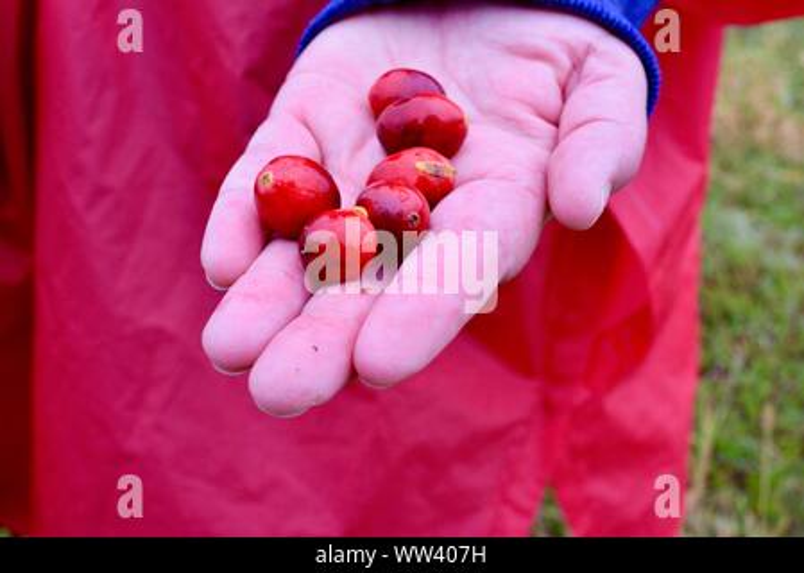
Q: how far away is the red cranberry at (418,172) from the camera in this shot
Give it in m.
A: 0.326
